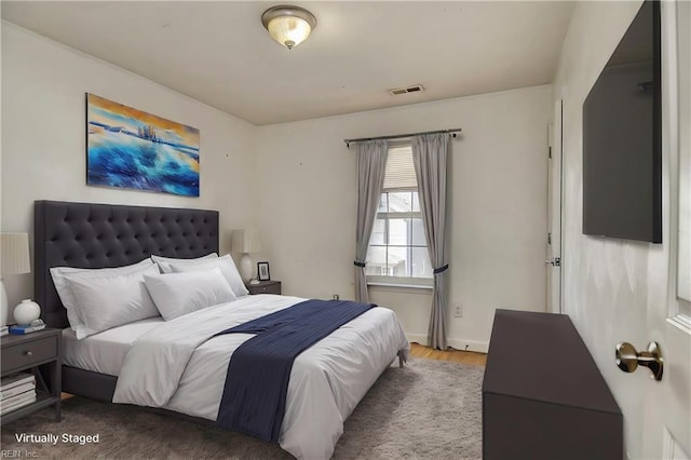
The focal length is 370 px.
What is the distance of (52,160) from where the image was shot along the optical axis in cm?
266

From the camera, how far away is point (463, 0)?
2.19 metres

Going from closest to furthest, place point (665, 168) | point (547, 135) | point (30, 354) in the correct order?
point (665, 168)
point (30, 354)
point (547, 135)

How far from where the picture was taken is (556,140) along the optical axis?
107 inches

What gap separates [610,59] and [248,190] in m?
4.02

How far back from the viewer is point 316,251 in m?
4.52

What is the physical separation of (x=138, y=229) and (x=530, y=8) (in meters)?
3.31

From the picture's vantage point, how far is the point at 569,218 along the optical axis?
225cm

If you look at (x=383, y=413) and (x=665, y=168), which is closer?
(x=665, y=168)

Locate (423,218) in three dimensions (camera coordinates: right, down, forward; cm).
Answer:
(81, -12, 389)

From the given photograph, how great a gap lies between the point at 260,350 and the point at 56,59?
255 cm

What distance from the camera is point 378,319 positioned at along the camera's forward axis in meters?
2.82

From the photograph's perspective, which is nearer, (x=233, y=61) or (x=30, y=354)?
(x=30, y=354)

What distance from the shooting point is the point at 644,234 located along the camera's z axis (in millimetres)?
915

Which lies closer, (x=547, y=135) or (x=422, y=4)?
(x=422, y=4)

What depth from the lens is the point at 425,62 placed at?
3.00m

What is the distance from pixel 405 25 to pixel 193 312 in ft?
8.34

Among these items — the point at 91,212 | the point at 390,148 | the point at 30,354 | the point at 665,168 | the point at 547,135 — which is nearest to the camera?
the point at 665,168

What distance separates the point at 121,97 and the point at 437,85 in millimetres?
2765

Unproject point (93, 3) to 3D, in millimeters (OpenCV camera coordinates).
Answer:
(-1501, -1347, 2227)

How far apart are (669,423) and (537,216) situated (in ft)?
10.2

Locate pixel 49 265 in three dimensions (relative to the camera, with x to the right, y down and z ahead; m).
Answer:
(-2.02, 0.24, 2.54)

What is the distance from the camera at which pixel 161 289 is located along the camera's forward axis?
2.80m
